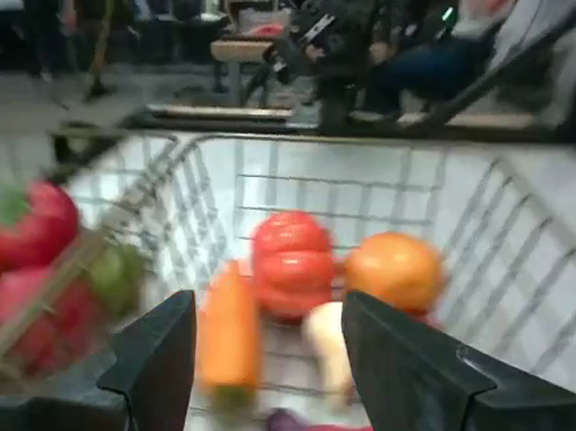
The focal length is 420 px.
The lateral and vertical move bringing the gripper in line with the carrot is 11 mm left and 92 mm down.
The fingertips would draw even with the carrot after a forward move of 134 mm.
